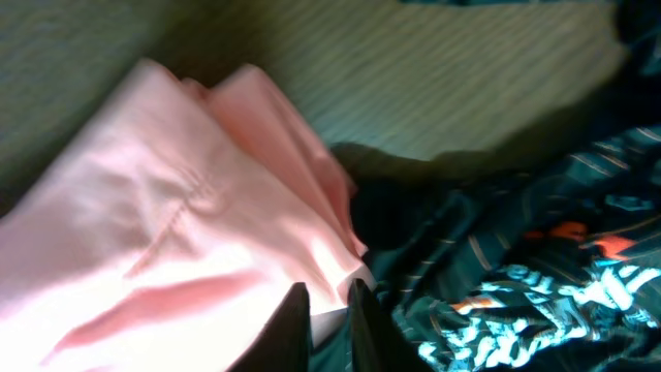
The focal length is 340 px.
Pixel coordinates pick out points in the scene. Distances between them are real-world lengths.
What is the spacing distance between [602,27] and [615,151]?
57 mm

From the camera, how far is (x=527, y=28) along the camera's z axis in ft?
0.475

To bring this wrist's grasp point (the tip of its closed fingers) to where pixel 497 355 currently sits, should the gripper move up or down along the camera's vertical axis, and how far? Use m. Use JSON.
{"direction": "down", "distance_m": 0.085}

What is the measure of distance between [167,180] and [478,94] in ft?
0.475

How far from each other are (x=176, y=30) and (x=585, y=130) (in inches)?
7.87

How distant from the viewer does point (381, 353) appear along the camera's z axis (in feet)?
0.188

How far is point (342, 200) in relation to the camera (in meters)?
0.155

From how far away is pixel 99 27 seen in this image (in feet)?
0.384

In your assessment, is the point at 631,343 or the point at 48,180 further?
the point at 631,343

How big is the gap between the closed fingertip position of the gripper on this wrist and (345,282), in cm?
6.7

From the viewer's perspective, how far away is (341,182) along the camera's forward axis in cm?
15.6

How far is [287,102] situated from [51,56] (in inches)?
3.37

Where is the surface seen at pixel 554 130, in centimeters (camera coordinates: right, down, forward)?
(11.7, -2.8, 17.2)

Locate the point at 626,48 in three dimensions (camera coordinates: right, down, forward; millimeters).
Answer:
(142, -65, 158)

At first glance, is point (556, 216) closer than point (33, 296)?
No

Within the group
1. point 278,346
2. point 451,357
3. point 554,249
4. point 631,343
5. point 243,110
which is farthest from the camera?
point 631,343

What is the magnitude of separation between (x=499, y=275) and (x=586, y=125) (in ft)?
0.304

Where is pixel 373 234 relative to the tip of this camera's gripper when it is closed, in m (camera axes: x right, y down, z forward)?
(0.022, -0.012, 0.062)

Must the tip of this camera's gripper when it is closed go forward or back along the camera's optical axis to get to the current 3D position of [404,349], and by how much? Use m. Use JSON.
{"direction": "back", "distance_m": 0.036}

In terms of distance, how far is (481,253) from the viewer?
0.513 ft

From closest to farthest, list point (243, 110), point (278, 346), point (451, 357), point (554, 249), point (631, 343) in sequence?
point (278, 346), point (243, 110), point (554, 249), point (451, 357), point (631, 343)

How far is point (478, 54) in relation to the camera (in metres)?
0.146

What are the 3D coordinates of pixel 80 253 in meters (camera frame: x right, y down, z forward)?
(-0.107, 0.030, 0.143)

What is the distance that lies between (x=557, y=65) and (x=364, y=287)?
0.146 m

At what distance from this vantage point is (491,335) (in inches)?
8.58

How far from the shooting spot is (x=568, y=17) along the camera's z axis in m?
0.146

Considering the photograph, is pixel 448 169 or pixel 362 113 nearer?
pixel 362 113
